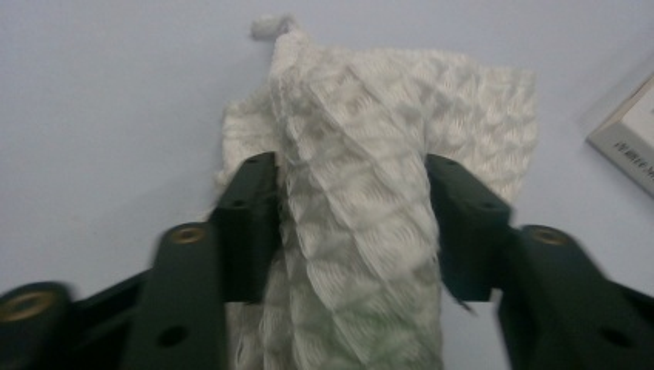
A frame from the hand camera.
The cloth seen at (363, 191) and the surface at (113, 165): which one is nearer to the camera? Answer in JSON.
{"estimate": "cloth seen at (363, 191)"}
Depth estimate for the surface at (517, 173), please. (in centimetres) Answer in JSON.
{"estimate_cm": 11.1}
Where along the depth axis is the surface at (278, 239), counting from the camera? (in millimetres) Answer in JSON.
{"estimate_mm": 87}
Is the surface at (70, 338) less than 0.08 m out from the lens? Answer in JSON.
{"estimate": true}
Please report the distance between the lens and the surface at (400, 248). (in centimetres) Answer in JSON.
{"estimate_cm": 6.9}
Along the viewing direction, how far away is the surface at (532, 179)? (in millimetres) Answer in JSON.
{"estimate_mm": 140}
